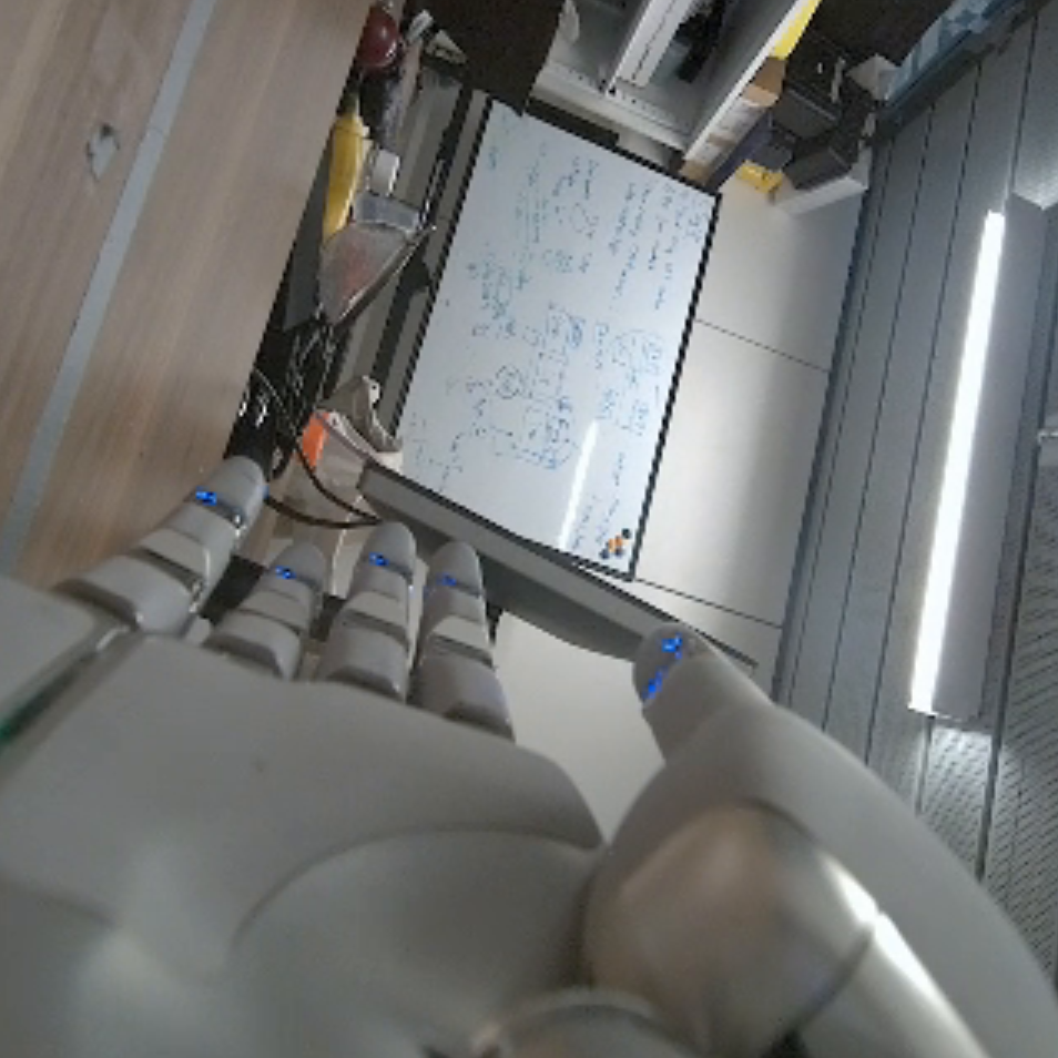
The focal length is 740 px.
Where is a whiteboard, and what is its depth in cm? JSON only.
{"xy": [533, 417], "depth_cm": 216.1}
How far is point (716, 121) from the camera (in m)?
2.293
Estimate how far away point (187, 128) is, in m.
0.291
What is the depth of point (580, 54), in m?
2.382
